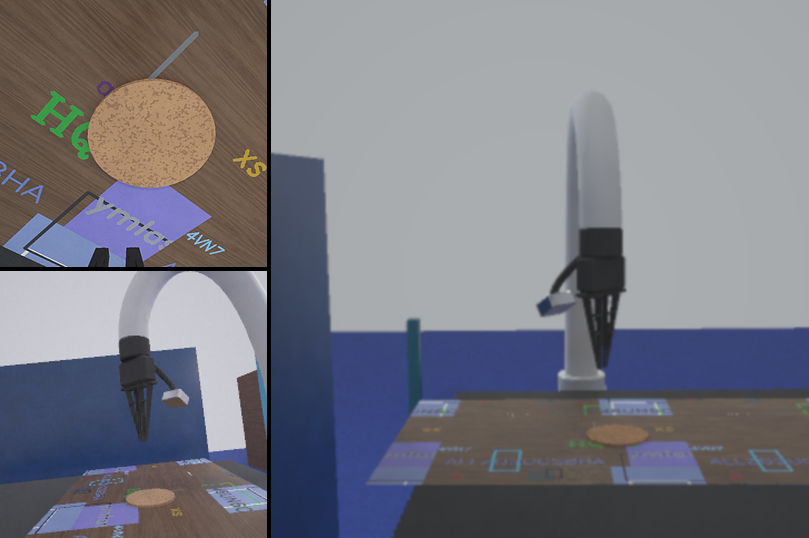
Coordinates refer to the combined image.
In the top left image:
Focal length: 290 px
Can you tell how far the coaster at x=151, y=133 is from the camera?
Close to 20.6 cm.

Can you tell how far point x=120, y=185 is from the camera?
Close to 24.0 cm.

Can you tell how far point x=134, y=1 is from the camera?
Close to 16.4 cm.

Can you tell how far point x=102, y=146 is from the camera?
Close to 21.4 cm.

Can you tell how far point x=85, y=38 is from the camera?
Close to 17.5 cm.

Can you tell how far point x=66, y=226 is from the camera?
Close to 26.8 cm.

